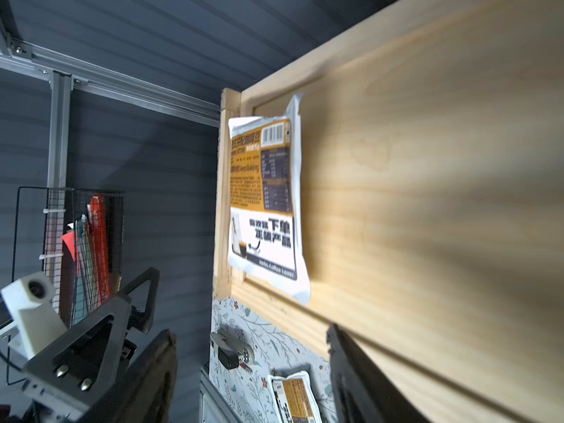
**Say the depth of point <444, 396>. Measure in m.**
About 0.105 meters.

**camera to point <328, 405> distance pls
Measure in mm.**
The depth is 404 millimeters.

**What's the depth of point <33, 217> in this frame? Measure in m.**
It's roughly 0.432 meters from the lens.

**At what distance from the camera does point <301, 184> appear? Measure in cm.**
Maybe 16.4 centimeters.

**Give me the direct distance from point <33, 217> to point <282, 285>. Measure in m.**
Around 0.579 meters.

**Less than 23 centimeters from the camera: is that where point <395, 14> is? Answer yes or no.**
yes

